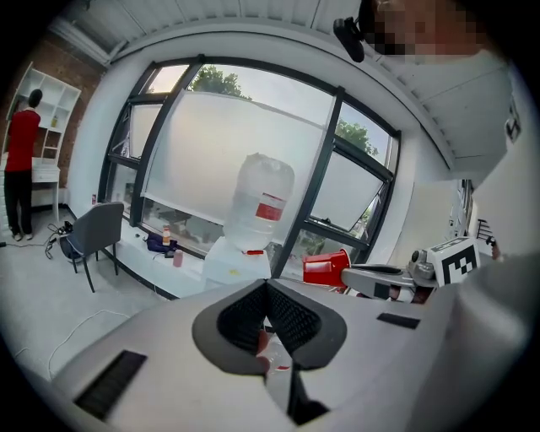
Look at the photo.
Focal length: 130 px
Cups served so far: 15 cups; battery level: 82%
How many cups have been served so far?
15 cups
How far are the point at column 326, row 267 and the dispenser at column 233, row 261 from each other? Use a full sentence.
The dispenser at column 233, row 261 lies at a distance from the point at column 326, row 267 of about 419 millimeters.
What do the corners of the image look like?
Dark and rounded off
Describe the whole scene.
A gripper's dark, textured jaws are in the foreground of a bright room with large dark-framed windows. A large clear water bottle sits upside down on a white base near the windows, with a red cup held by another gripper to its right. On the left there is a grey chair, and a person stands at white shelves against a brick wall.
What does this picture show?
It shows a wide-angle view from a gripper in a room with big windows, a water dispenser, a red cup and a person standing in the background.
